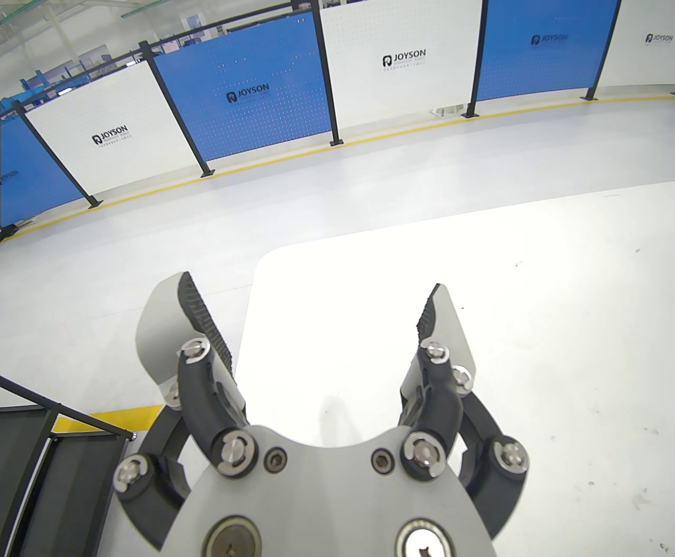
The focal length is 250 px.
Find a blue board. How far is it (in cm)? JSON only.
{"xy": [244, 89], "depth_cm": 208.2}
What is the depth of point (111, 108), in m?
2.008
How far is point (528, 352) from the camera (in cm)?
25.7
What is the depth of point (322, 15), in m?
1.786
